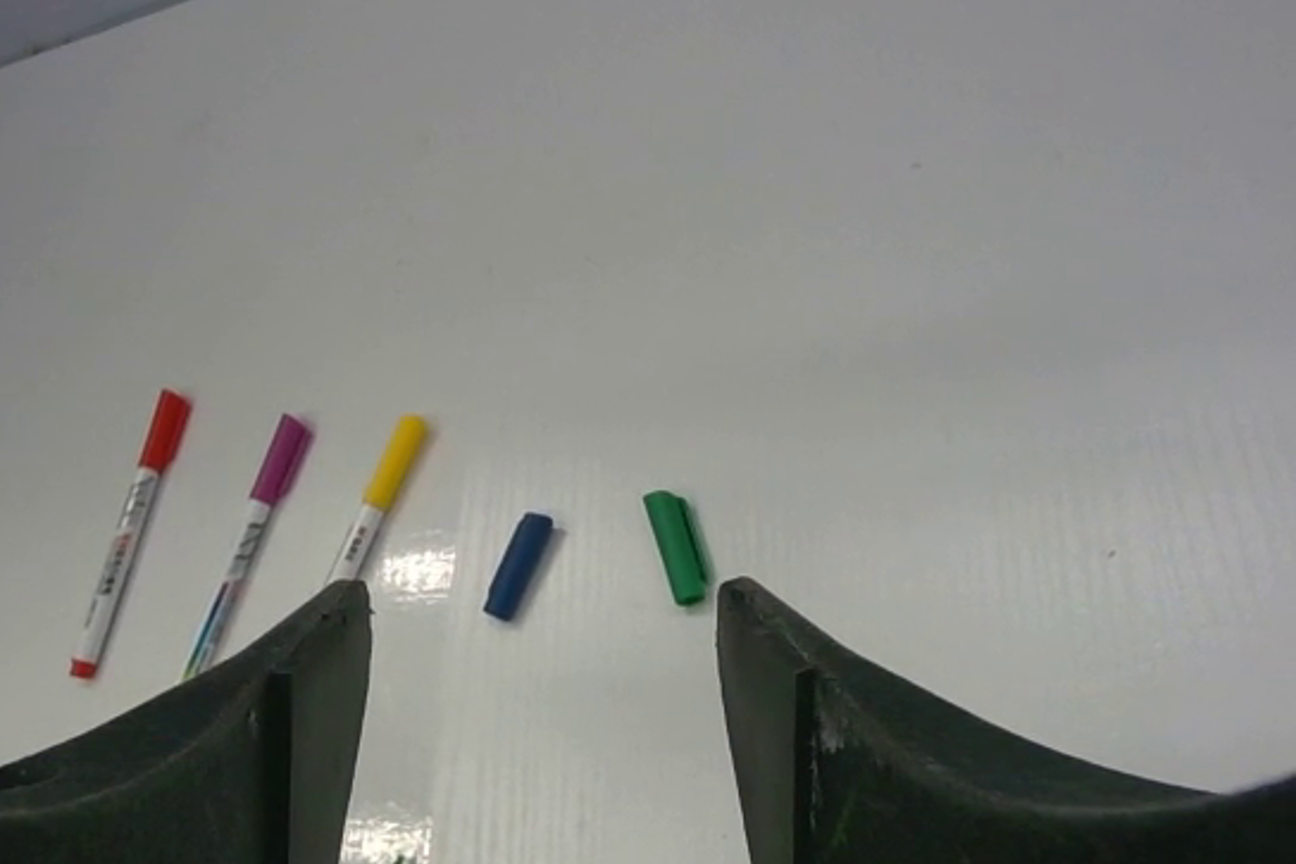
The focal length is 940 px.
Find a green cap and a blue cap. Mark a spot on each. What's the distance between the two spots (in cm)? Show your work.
Green cap: pixel (668, 512), depth ≈ 33.1 cm
Blue cap: pixel (530, 536), depth ≈ 35.0 cm
Gap across the image ≈ 5.0 cm
Depth gap = 35.0 - 33.1 = 1.9 cm
Straight-line distance = √(gap across the image² + depth gap²) = √(5.0² + 1.9²) = 5.3 cm
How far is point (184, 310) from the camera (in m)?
0.489
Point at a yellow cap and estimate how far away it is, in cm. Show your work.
Pixel: (408, 434)
Edge pixels: (374, 505), (417, 417)
Span in pixels = √((417 - 374)² + (505 - 417)²) = 98 px
True span ≈ 4.1 cm
Depth = focal length × true span / span in pixels = 940 × 4.1 / 98 = 39.3 cm
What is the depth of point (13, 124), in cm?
63.3
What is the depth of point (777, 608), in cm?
12.8
